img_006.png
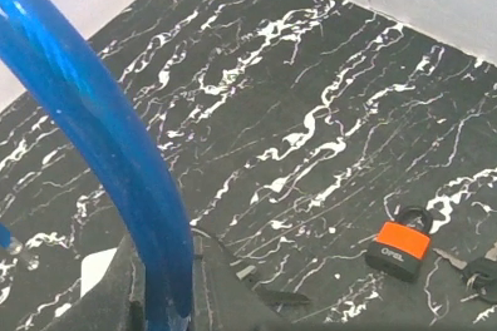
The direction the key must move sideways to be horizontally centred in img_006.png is left.
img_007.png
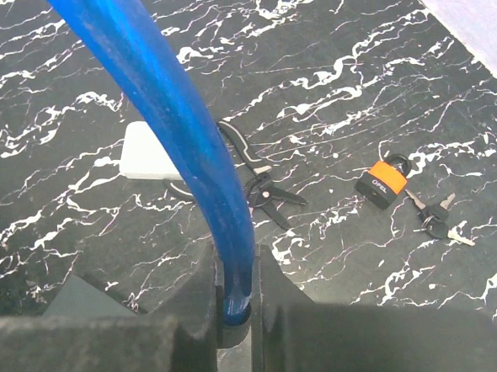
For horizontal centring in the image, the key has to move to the left.
